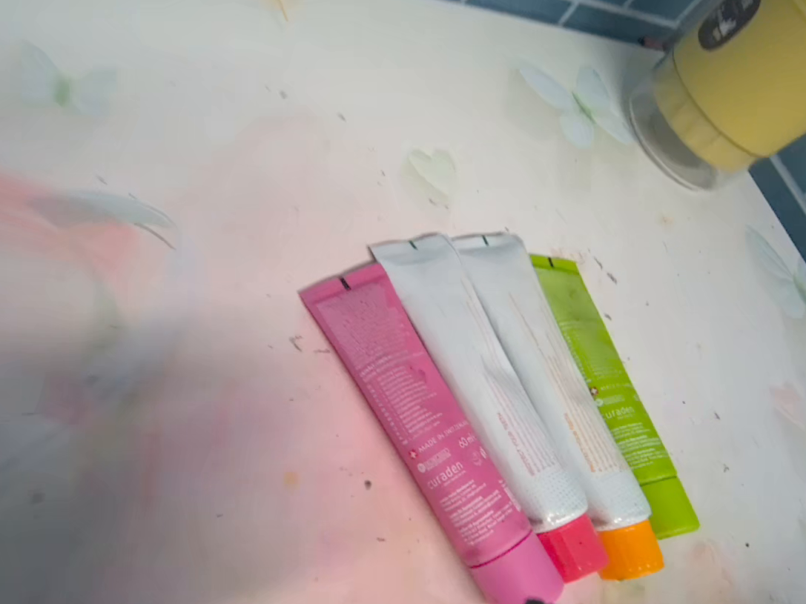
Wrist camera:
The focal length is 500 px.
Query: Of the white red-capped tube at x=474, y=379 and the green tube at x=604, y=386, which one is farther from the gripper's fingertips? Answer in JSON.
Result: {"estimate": "green tube"}
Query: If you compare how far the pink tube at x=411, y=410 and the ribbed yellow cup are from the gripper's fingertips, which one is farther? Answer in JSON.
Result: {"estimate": "ribbed yellow cup"}
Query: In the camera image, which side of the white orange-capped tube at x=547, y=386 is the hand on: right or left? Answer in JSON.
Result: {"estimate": "left"}
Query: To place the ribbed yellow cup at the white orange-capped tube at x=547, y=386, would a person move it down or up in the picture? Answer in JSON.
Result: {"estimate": "down"}
